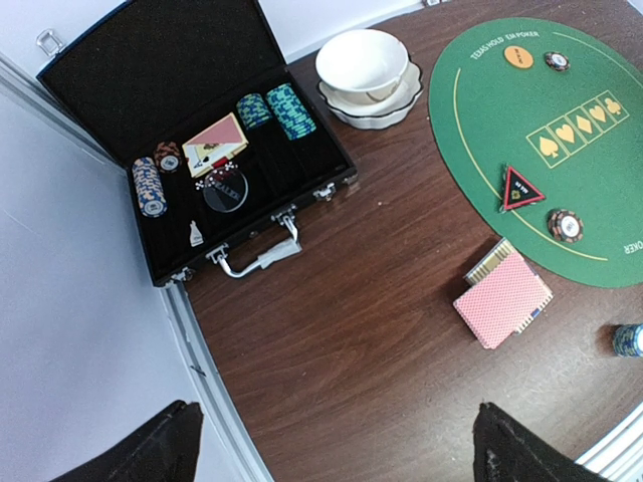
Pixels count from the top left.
Estimate how far the surface at [75, 220] lies from the surface at [276, 210] in the physical scene. Report lengths in cm.
=> About 25.8 cm apart.
Looking at this photo, what's the depth of the surface at [276, 210] (cm)?
=> The camera is 39.6 cm from the surface at [276, 210].
Depth estimate for the surface at [75, 220], please. Report lengths in cm.
=> 33.6 cm from the camera.
From the camera, how far is the surface at [53, 271] (cm)?
=> Approximately 26.9 cm.
Say how far the surface at [336, 424] is from the surface at [297, 352]. Report lengths in cm.
=> My estimate is 9.5 cm.
Is it more than 64 cm from the camera to the surface at [297, 352]?
=> No.
